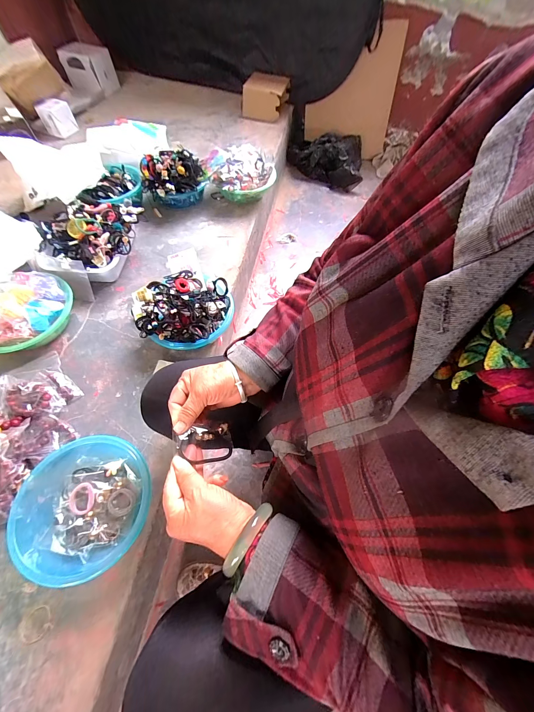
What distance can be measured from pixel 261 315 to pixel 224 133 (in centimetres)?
96.6

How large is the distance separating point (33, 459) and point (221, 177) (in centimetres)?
95.8

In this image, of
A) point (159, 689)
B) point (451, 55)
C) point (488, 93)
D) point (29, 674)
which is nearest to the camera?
point (488, 93)

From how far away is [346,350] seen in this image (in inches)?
8.34

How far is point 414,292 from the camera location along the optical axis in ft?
0.543

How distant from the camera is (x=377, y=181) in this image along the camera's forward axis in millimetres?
1433

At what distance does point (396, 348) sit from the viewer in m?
0.177

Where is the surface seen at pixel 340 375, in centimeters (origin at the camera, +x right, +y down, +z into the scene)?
(5.8, 1.6, 21.3)

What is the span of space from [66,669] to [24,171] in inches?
49.68

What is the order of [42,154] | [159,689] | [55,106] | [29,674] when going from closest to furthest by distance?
[159,689]
[29,674]
[42,154]
[55,106]

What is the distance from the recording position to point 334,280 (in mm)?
230

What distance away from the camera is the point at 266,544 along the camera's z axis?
0.842ft

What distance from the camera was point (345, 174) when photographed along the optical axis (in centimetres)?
135.7

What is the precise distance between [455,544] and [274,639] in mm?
188

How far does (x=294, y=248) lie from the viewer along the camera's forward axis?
119.6cm

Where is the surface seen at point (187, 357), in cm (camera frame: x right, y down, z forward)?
(-21.0, 0.4, 70.7)

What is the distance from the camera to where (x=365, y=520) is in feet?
0.630

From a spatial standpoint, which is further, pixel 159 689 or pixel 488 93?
pixel 159 689

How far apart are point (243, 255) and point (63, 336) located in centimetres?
56.0

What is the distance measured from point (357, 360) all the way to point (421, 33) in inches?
75.25

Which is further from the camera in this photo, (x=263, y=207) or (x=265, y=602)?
(x=263, y=207)

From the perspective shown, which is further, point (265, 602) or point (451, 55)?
point (451, 55)

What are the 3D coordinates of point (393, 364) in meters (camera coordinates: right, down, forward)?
(0.086, 0.006, 0.183)
